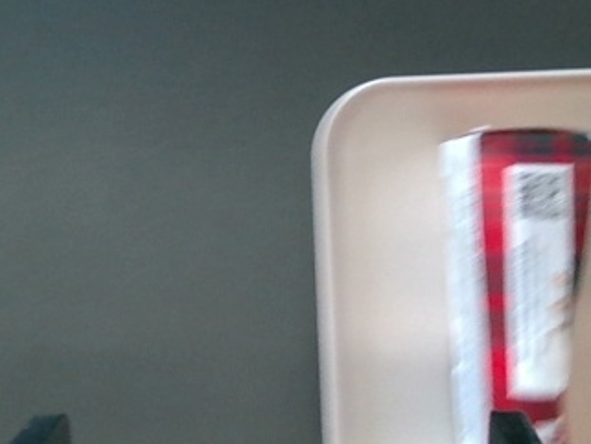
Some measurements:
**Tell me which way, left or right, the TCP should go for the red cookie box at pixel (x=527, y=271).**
right

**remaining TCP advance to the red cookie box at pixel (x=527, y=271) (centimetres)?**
approx. 6.9 cm

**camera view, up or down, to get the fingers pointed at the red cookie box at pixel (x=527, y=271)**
up

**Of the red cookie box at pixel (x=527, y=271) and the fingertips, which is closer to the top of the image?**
the red cookie box at pixel (x=527, y=271)

